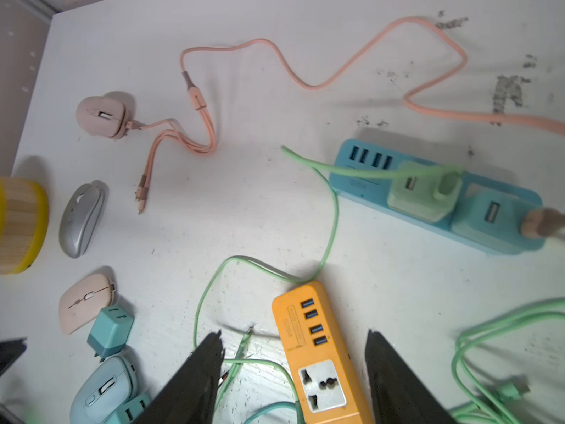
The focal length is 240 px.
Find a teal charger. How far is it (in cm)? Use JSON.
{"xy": [113, 324], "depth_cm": 30.6}
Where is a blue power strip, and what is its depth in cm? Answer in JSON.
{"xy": [363, 191], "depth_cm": 21.9}
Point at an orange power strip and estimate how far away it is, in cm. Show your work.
Location: (321, 365)
Edges: (291, 372), (346, 351)
Size in the image = √((346 − 291)² + (372 − 351)²) = 59 px
Real size ≈ 5.4 cm
Depth = focal length × real size / size in the image = 240 × 5.4 / 59 = 22.0 cm
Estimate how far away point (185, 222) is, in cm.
32.2
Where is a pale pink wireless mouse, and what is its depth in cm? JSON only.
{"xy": [89, 296], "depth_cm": 33.3}
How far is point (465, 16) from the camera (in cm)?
24.0
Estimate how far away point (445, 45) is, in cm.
24.2
